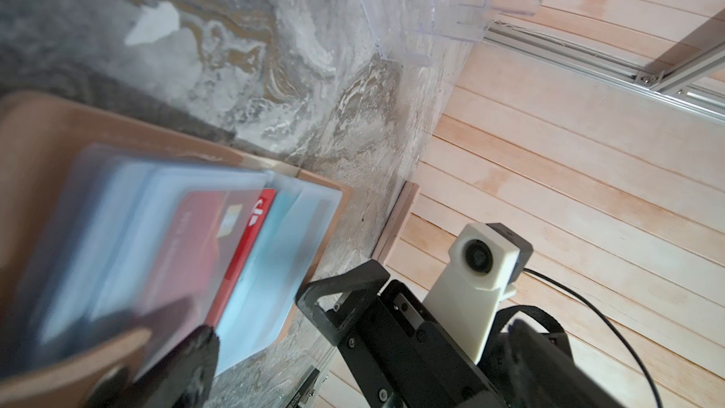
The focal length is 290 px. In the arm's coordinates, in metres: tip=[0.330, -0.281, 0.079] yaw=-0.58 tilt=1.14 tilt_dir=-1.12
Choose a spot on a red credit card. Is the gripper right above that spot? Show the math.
Red credit card: pixel (267, 196)
Where the gripper would land: (228, 258)
Error right in the image ≈ 0.025 m
Error up in the image ≈ 0.004 m
Image right, in the arm's axes = (cos(yaw), sin(yaw)) = (cos(-0.58), sin(-0.58)) = (0.836, -0.548)
Image up, in the arm's axes = (-sin(yaw), cos(yaw)) = (0.548, 0.836)
Move = error right × image right + error up × image up = 0.025 × (0.836, -0.548) + 0.004 × (0.548, 0.836) = (0.023, -0.010) m
Target = tip + move = (0.330, -0.281) + (0.023, -0.010) = (0.353, -0.291) m
Distance to move = √(0.023² + (-0.010)²) = 0.025 m
Lined up (within 0.02 m)? 0.025 ≥ 0.02, so no
